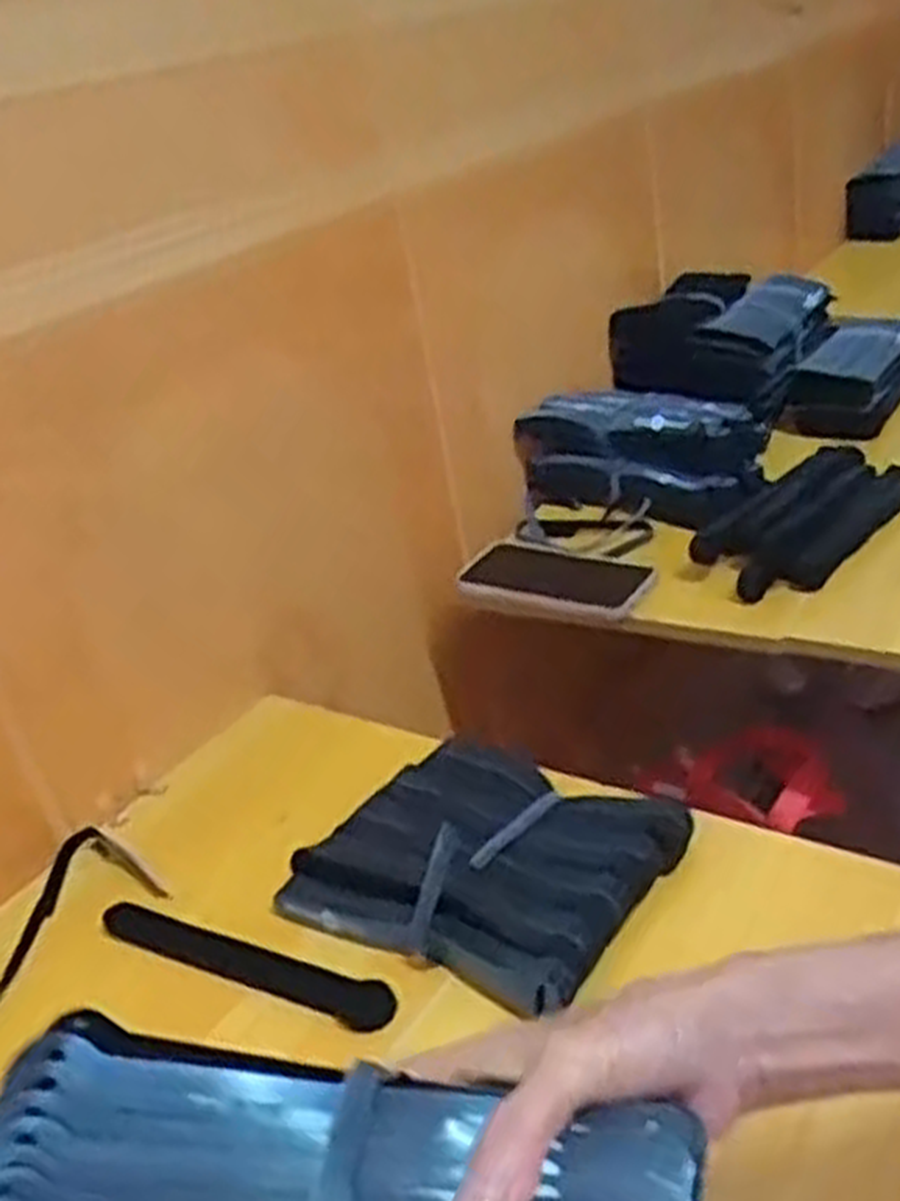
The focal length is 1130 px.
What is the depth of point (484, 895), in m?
0.645
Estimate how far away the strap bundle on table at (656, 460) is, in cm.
108.4
